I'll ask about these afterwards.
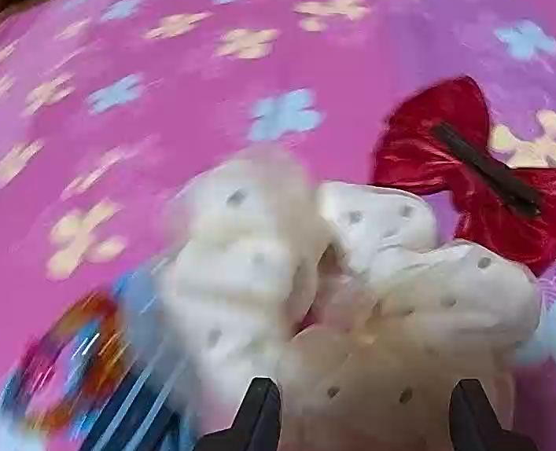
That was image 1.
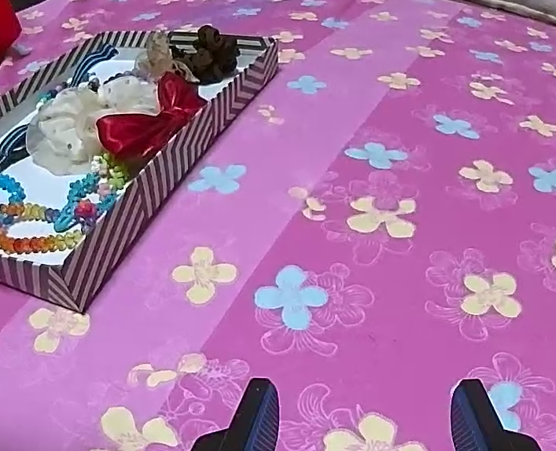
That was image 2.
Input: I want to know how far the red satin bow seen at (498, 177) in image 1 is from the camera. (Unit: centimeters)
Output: 16.7 centimeters
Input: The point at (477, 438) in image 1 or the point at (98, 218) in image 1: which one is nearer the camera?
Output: The point at (477, 438) in image 1
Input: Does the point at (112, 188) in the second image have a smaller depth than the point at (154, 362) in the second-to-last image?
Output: No
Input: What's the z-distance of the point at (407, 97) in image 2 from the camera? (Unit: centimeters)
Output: 44.1 centimeters
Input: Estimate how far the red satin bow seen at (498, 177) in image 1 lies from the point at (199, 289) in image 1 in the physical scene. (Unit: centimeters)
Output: 11.5 centimeters
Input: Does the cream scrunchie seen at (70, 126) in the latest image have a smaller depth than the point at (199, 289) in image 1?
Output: No
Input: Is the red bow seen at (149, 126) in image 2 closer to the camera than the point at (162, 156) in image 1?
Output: No
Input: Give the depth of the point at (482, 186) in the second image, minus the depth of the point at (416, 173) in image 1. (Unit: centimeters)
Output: 14.6 centimeters
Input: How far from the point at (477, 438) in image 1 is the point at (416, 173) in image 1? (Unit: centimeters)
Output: 12.6 centimeters
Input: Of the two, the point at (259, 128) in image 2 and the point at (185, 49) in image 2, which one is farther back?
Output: The point at (185, 49) in image 2
